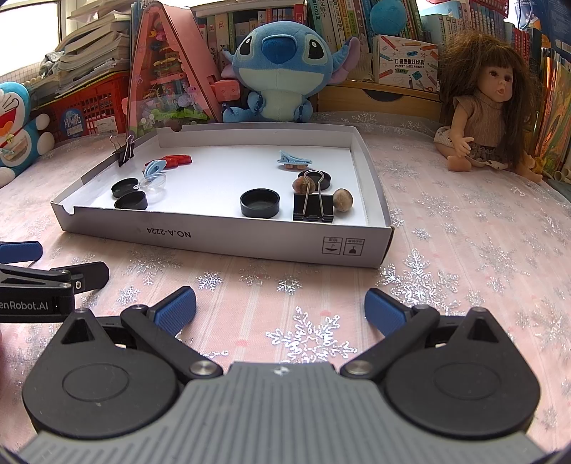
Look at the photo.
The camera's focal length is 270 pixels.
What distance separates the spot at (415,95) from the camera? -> Approximately 39.3 centimeters
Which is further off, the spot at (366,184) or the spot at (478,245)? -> The spot at (366,184)
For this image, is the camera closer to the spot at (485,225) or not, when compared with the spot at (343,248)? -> No
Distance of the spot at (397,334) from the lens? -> Approximately 7.0 centimeters
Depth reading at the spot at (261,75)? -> Approximately 32.0 centimeters
